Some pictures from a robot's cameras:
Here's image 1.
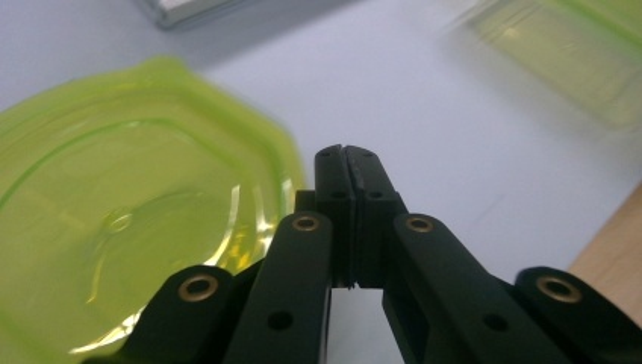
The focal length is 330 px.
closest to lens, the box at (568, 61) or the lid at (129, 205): The lid.
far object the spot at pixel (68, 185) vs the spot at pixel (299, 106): The spot at pixel (299, 106).
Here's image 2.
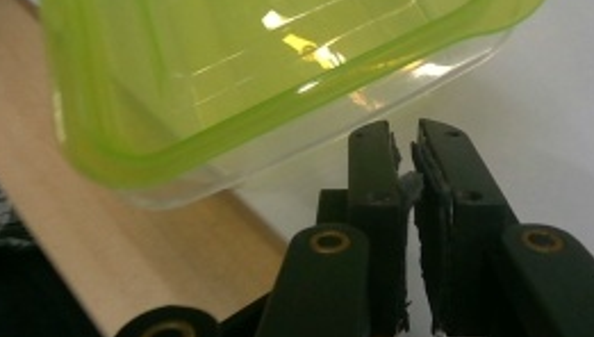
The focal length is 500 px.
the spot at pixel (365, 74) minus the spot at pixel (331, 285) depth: 7.0 cm.
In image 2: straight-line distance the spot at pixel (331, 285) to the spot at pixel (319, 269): 0.4 cm.
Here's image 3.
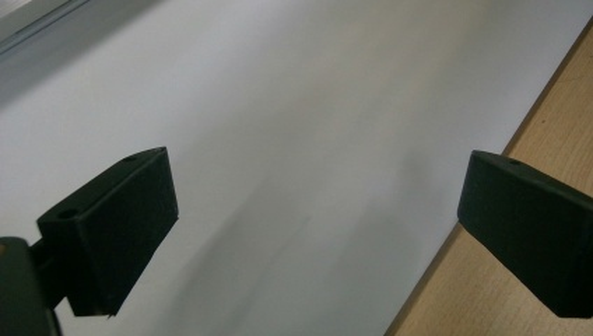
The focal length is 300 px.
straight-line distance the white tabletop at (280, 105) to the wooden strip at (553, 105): 13.7 cm.
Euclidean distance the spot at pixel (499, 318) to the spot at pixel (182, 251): 12.3 cm.
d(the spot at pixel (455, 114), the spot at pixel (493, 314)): 8.4 cm.
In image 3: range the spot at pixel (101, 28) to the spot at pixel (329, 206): 17.7 cm.
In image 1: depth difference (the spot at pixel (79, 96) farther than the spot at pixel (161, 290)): 11.4 cm.
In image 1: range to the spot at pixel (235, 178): 16.4 cm.
